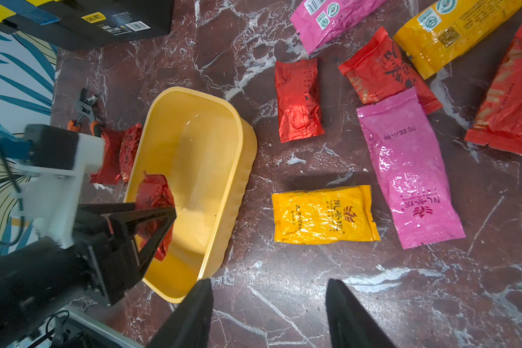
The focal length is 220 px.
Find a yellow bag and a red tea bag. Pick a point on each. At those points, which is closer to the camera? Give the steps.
Yellow bag: pixel (323, 216), depth: about 23.4 cm
Red tea bag: pixel (295, 76), depth: about 26.7 cm
Depths: 23.4 < 26.7
Answer: yellow bag
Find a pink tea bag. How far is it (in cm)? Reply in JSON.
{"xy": [406, 156], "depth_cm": 20.3}
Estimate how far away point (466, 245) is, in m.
0.213
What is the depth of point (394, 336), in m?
0.231
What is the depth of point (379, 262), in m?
0.241
